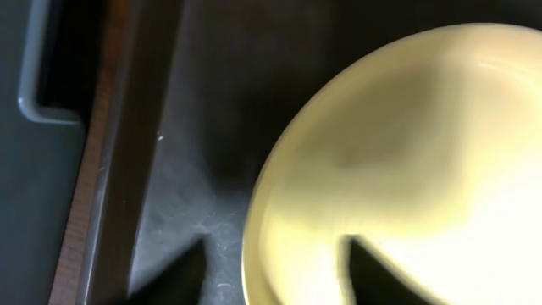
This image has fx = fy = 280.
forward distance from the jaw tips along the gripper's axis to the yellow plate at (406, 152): 2.9 centimetres
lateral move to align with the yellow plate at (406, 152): 5.4 centimetres right
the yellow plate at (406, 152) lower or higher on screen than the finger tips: higher
